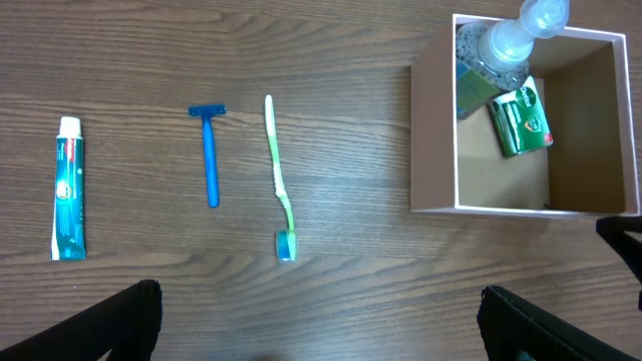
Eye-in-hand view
Moving the box at (572, 179) over to the toothpaste tube at (67, 237) requires a horizontal shift in the frame to the left.
To place the blue razor at (206, 111) at the box at (572, 179), the robot would have to move it horizontally to the right in the image.
From the green toothbrush at (286, 236), the spot where the blue razor at (206, 111) is lies, in the camera's frame, 0.09 m left, 0.14 m up and 0.01 m forward.
